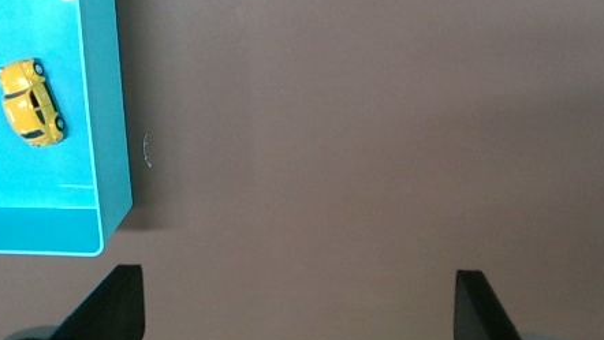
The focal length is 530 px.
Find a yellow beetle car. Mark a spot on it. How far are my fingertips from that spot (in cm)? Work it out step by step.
Where the fingertips would meet: at (300, 300), depth ≈ 16.4 cm
Yellow beetle car: at (36, 120), depth ≈ 61.5 cm
Ahead = object depth − fingertip depth = 61.5 − 16.4 = 45.1 cm
Right of the fingertips ≈ -33.7 cm
Down from the fingertips ≈ -3.8 cm
Straight-line distance = √(ahead² + right² + down²) = √(45.1² + (-33.7)² + (-3.8)²) = 56.4 cm
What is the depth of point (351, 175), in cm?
64.1
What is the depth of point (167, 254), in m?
0.669
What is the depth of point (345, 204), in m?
0.648
